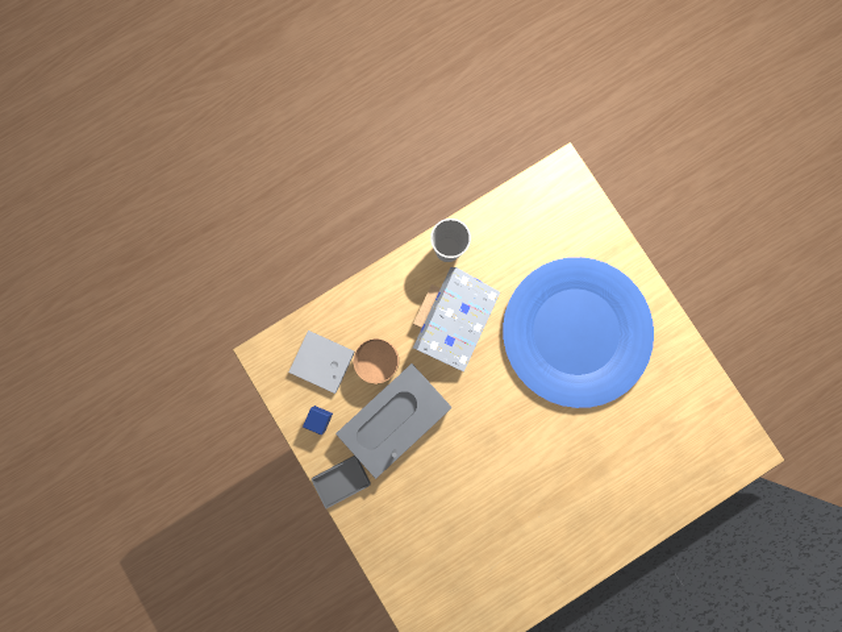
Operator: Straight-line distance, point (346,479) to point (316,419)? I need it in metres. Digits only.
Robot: 0.124
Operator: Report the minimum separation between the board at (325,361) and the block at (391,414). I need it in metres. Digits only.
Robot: 0.052
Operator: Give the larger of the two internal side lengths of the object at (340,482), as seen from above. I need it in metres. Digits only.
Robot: 0.081
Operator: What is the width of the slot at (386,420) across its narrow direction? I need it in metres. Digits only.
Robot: 0.044
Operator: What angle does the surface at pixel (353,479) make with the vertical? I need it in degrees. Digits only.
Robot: 90
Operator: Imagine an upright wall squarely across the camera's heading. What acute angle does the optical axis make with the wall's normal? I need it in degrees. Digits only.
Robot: 85
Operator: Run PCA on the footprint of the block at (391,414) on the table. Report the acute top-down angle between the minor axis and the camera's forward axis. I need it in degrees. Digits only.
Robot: 43
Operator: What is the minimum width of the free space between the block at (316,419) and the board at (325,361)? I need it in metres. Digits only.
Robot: 0.035
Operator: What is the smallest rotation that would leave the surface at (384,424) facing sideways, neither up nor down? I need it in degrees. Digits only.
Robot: 90
